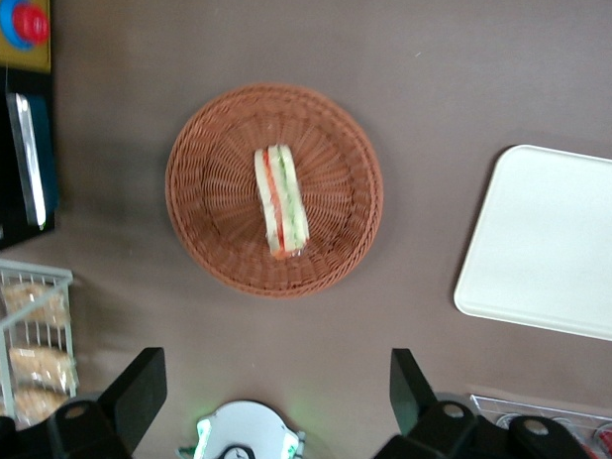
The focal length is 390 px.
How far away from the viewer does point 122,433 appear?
11.5 cm

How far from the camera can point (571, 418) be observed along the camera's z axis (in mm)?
648

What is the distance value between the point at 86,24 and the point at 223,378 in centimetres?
58.4

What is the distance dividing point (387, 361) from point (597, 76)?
1.652ft

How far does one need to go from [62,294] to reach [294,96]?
487 millimetres

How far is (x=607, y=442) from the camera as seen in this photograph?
0.629 meters

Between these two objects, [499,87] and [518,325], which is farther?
[518,325]

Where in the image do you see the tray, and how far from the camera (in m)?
(550,246), 0.557 m

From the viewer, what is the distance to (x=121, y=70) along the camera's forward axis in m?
0.529

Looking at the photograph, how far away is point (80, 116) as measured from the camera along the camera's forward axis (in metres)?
0.554

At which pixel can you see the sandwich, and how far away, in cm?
(279, 200), 47.6 cm

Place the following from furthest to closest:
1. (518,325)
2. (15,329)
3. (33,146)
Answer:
(15,329)
(518,325)
(33,146)

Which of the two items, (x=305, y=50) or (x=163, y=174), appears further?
(x=163, y=174)

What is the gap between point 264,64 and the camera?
51.2cm

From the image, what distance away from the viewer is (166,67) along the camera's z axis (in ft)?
1.715

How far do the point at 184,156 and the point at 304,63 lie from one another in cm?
20.0

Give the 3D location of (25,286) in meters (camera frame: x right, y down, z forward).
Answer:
(-0.448, 0.090, 0.613)

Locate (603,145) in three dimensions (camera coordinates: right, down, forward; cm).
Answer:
(39.9, -11.3, 50.8)

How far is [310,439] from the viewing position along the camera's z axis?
71.4 cm
